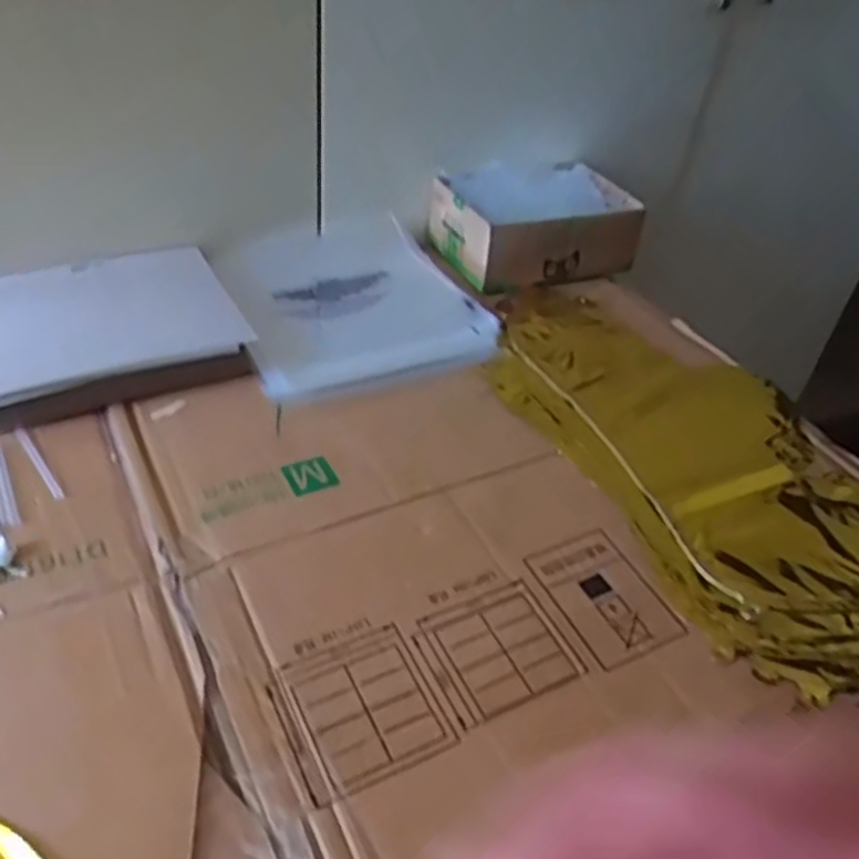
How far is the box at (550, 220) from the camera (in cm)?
80.2
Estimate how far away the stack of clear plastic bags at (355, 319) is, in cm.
71.8
